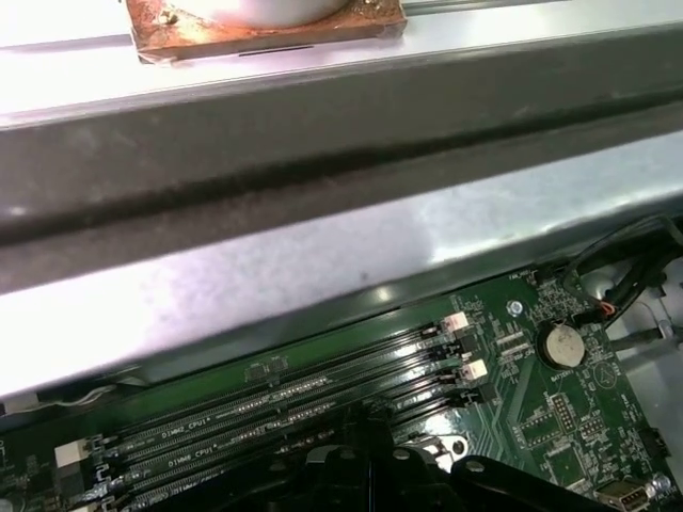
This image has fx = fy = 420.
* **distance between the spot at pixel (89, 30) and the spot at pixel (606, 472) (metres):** 0.334
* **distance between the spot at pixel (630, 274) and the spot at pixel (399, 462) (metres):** 0.210
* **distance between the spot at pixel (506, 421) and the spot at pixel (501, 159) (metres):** 0.178
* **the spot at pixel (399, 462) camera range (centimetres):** 9.1
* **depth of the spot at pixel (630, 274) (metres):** 0.234
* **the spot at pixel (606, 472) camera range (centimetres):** 18.9
